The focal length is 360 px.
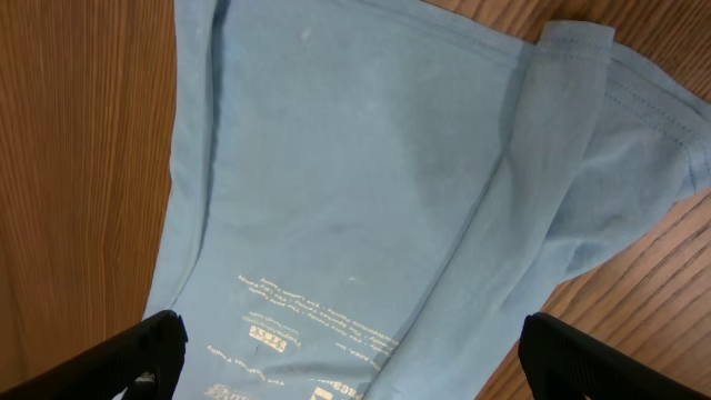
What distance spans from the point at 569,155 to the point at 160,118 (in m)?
0.302

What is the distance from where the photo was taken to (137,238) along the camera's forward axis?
1.209ft

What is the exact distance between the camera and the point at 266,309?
348 mm

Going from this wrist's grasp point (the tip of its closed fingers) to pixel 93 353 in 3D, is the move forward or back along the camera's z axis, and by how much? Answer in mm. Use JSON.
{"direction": "back", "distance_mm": 27}

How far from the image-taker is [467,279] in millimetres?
265

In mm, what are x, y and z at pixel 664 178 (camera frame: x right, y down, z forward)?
(176, -11, 200)

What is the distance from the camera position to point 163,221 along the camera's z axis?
345 millimetres

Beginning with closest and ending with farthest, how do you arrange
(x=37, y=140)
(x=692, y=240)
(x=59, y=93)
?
(x=692, y=240), (x=59, y=93), (x=37, y=140)

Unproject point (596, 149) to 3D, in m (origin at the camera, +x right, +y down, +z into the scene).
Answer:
(0.140, -0.028, 0.205)

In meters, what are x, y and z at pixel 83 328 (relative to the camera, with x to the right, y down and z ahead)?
(-0.361, 0.175, 0.480)

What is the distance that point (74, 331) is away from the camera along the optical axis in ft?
1.615

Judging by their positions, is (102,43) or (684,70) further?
(102,43)

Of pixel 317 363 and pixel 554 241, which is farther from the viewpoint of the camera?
pixel 317 363

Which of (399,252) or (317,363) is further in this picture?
(317,363)

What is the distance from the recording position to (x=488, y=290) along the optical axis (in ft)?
0.865

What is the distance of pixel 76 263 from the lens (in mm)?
424

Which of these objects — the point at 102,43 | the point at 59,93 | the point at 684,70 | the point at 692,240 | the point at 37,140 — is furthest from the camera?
the point at 37,140

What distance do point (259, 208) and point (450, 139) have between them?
16.3cm

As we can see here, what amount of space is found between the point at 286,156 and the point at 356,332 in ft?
0.555

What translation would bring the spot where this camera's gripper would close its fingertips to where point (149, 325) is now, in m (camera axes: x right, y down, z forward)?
(-0.046, -0.006, -0.014)

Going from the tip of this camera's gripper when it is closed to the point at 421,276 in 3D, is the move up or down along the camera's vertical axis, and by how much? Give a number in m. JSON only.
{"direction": "down", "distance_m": 0.025}

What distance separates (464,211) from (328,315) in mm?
158

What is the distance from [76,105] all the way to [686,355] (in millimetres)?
513

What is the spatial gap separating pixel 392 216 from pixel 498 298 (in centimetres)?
9.8

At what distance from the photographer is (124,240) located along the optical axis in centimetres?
37.6

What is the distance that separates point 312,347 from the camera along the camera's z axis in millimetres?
348

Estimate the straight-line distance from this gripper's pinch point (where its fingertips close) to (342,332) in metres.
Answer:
0.249
